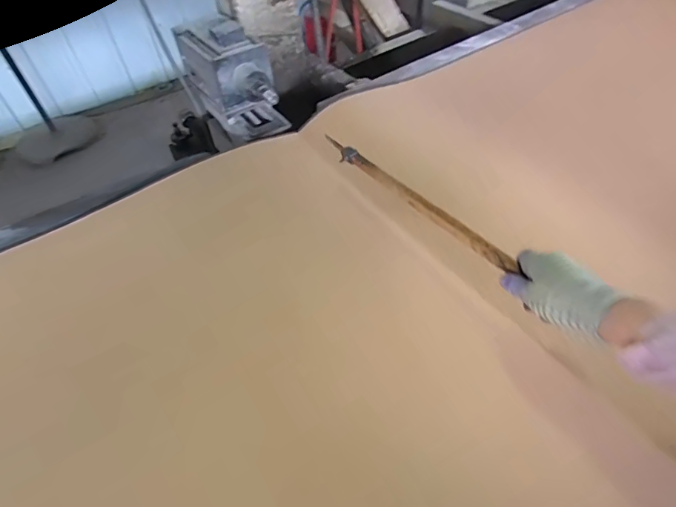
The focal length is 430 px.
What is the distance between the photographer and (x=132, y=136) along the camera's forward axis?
2.33 m

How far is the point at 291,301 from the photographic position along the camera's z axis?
2.056 feet

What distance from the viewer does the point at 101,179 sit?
2191 mm

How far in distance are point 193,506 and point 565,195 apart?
109.0 centimetres

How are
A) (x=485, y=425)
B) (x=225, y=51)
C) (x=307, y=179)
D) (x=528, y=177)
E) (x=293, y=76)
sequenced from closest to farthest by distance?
(x=485, y=425), (x=307, y=179), (x=225, y=51), (x=528, y=177), (x=293, y=76)

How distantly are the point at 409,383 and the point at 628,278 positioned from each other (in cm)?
72.5

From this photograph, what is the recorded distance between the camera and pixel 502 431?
1.851 feet

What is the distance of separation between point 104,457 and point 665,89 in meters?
1.50

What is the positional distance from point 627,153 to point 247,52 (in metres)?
0.96

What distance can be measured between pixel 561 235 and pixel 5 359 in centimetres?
113.6

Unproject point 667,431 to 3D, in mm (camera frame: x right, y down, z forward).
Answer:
(410, 221, 537)

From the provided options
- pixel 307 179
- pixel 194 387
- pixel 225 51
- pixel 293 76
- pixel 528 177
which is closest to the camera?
pixel 194 387

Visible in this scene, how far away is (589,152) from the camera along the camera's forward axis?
44.89 inches

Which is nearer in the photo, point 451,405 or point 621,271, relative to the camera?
point 451,405

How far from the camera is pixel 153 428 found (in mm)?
447

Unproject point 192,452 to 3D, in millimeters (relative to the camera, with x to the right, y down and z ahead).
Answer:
(-157, 214, 464)

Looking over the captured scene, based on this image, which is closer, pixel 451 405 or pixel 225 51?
pixel 451 405

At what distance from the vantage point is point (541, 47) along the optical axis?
137.0cm

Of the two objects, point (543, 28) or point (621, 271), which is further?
point (543, 28)

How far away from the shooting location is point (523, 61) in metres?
1.32

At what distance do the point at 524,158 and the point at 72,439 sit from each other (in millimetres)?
1205

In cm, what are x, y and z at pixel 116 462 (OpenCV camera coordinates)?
(-20.4, 19.2, 39.6)

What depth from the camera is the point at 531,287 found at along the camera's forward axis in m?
0.47
